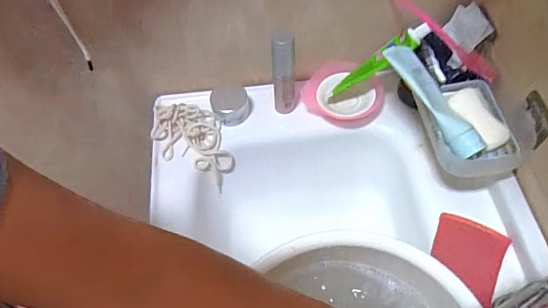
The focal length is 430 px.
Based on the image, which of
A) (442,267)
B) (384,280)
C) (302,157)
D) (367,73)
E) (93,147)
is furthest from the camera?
(93,147)

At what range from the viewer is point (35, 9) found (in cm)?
54.7

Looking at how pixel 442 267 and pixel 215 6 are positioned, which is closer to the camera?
pixel 442 267

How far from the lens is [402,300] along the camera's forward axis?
547mm

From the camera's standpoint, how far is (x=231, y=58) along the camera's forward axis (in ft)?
2.146

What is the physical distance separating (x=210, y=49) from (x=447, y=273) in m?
0.439

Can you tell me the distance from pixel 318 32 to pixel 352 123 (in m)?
0.148

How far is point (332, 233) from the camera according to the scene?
0.496m

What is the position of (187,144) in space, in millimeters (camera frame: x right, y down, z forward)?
(-132, -15, 651)

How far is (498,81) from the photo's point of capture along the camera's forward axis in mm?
566

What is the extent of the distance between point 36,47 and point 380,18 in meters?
0.496

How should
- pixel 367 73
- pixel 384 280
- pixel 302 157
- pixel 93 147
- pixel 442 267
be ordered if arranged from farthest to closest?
pixel 93 147
pixel 302 157
pixel 367 73
pixel 384 280
pixel 442 267

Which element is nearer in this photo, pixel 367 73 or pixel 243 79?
pixel 367 73

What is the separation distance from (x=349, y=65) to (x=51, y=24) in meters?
0.436

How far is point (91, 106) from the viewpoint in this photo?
28.32 inches

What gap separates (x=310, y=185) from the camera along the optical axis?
0.709m

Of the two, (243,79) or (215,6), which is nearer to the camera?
(215,6)

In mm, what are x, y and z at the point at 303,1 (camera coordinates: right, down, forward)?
(41, -208, 579)

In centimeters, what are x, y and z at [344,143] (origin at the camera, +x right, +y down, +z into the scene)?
(11.1, -1.7, 67.1)

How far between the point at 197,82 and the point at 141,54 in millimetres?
99

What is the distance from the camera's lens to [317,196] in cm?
71.4

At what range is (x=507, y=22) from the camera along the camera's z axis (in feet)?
1.788

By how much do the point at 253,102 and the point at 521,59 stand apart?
14.99 inches
